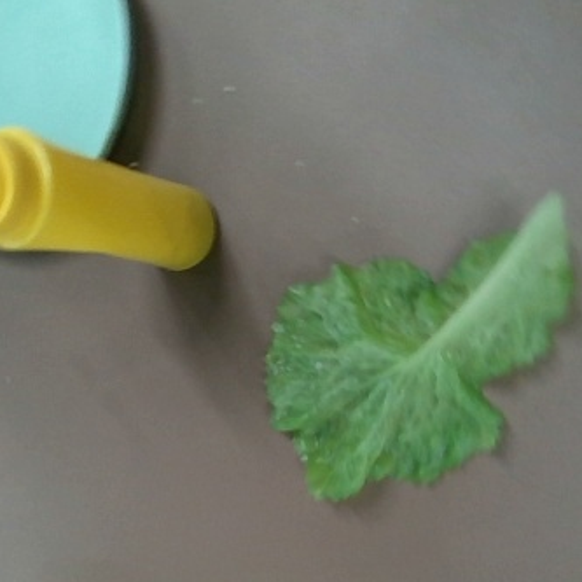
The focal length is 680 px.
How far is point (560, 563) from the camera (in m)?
0.310
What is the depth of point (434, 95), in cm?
31.9
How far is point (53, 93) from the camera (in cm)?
41.2
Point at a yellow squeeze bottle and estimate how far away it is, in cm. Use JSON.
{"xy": [21, 193], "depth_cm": 25.1}
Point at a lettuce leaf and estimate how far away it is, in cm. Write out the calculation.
Pixel: (383, 353)
Edge pixels: (273, 409), (564, 315)
Apparent size = √((564 - 273)² + (409 - 315)²) = 306 px
Actual size ≈ 14.7 cm
Distance from the camera = focal length · actual size / apparent size = 680 · 14.7 / 306 = 32.7 cm
